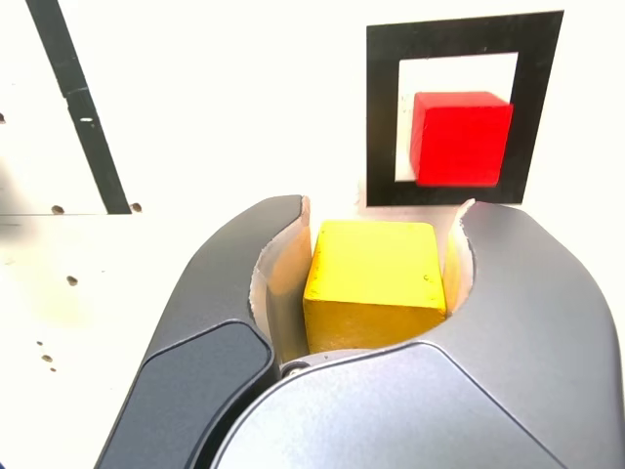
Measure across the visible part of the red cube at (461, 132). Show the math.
Physical span ≈ 4.8 cm
Edges: (461, 93), (461, 186)
Span in pixels = 186 - 93 = 93 px
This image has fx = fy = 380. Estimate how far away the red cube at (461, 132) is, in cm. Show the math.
Distance from the camera = focal length × physical span / span in pixels = 380 × 4.8 / 93 = 19.6 cm
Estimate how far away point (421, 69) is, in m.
0.208
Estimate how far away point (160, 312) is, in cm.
32.4
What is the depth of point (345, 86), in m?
0.218
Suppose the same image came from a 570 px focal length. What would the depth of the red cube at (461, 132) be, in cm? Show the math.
Distance from the camera = focal length × physical span / span in pixels = 570 × 4.8 / 93 = 29.4 cm
